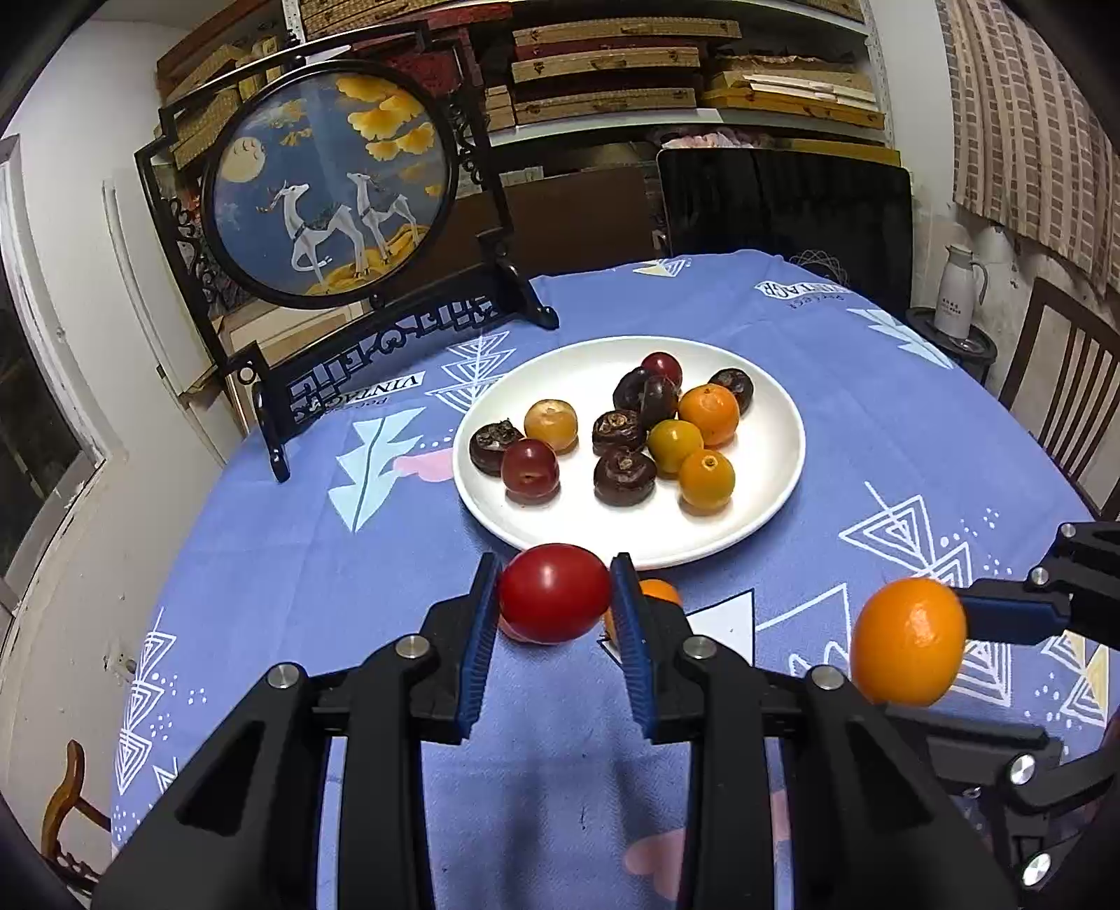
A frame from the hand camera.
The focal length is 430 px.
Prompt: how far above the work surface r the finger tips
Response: 10.7 centimeters

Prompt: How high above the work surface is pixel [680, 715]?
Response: 13.9 centimeters

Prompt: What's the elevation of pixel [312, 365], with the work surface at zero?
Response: 6.6 centimeters

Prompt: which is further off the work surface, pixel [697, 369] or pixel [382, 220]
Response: pixel [382, 220]

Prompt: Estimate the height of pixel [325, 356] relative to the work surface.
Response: 6.8 centimeters

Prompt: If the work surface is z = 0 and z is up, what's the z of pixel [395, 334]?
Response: 4.9 centimeters

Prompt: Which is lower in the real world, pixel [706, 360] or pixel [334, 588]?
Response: pixel [334, 588]

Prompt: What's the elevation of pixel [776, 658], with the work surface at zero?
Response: 0.0 centimeters

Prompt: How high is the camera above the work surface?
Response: 21.7 centimeters

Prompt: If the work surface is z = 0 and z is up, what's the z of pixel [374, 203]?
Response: 21.4 centimeters

